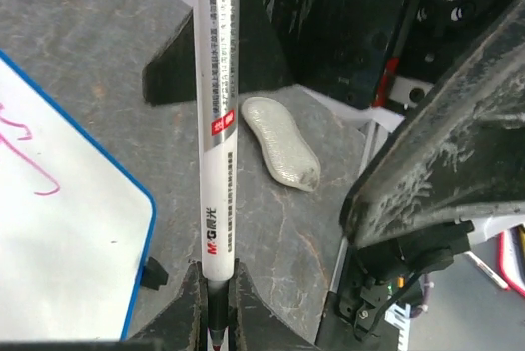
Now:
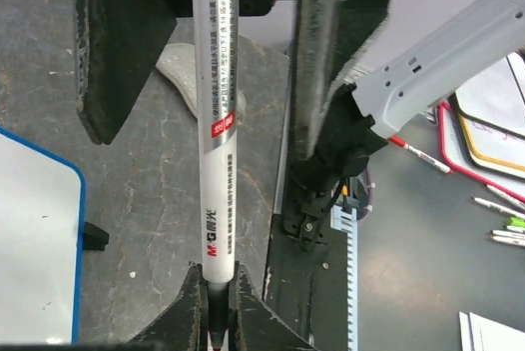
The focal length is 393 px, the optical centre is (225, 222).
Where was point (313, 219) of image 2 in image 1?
[370, 307]
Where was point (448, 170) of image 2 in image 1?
[505, 286]
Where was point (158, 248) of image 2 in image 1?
hidden
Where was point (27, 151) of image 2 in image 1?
[113, 170]
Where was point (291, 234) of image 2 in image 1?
[346, 318]
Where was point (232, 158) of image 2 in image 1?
moved
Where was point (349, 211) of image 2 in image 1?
[403, 306]
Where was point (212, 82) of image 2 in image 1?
moved
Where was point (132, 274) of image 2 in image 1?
hidden
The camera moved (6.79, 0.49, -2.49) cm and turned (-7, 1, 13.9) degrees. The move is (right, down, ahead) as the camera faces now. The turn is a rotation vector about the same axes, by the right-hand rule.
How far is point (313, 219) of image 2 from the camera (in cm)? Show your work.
Same point in image 1: (370, 307)
Lens distortion: small
Corrected for the turn = (370, 307) rotated by (7, -1, -13.9) degrees = (371, 222)
Parallax in x = 371 - 313 = 58 px
Pixels from centre = 371 - 225 = 146 px
Depth = (focal length * move right - pixels from centre * move ahead) / parallax = (393 * 6.79 - 146 * (-2.49)) / 58 = (2668.47 - (-363.54)) / 58 = 3032.01 / 58 = 52.3 cm
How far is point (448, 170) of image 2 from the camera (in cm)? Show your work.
Same point in image 1: (505, 286)
Lens distortion: small
Corrected for the turn = (505, 286) rotated by (7, -1, -13.9) degrees = (496, 170)
Parallax in x = 496 - 448 = 48 px
Pixels from centre = 496 - 225 = 271 px
Depth = (focal length * move right - pixels from centre * move ahead) / parallax = (393 * 6.79 - 271 * (-2.49)) / 48 = (2668.47 - (-674.79)) / 48 = 3343.26 / 48 = 69.7 cm
